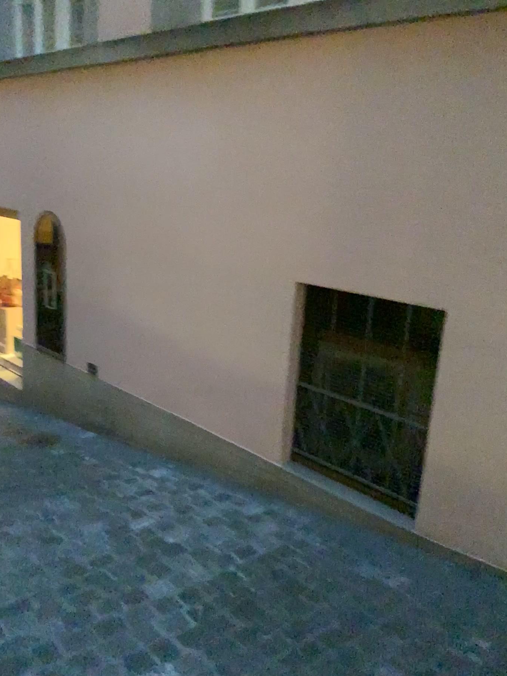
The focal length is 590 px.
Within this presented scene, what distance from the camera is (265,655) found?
6.22 feet

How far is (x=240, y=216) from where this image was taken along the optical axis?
299cm

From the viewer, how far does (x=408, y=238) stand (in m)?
2.37

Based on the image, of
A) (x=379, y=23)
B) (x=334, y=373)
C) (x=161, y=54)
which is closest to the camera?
(x=379, y=23)

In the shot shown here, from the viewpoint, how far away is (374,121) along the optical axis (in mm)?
2402

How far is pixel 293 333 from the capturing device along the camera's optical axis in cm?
289

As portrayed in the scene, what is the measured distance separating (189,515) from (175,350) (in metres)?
1.02

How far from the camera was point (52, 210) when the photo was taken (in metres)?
4.26

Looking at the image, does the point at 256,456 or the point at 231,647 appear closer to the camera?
the point at 231,647

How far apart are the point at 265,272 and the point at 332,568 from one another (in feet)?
4.54

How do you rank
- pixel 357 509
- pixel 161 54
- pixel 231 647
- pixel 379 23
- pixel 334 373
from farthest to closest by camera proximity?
1. pixel 161 54
2. pixel 334 373
3. pixel 357 509
4. pixel 379 23
5. pixel 231 647

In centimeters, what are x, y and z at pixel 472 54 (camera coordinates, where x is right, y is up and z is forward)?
(78, 101, 210)

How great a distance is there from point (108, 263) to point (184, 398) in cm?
106

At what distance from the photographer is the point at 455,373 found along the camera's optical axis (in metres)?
2.30

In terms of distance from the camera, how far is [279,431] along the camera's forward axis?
118 inches

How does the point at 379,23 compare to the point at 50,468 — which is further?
the point at 50,468

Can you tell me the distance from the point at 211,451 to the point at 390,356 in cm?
125

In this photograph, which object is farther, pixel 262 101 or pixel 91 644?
pixel 262 101

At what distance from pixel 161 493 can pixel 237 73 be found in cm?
216

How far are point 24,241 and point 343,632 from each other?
12.4 ft

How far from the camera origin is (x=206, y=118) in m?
3.07

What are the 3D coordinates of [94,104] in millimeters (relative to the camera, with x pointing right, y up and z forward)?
(-1017, 1494, 3753)

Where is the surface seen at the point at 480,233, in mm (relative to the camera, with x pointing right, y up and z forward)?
(829, 383, 2165)
